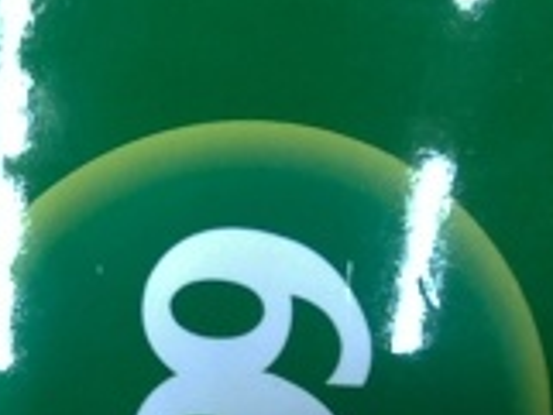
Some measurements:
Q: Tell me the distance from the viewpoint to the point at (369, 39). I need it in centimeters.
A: 7.1
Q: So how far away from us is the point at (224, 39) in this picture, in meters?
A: 0.069
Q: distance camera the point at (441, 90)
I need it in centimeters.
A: 7.2
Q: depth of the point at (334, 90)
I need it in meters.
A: 0.071
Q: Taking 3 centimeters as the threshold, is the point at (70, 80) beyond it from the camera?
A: Yes
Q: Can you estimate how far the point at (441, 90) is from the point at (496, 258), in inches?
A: 0.6
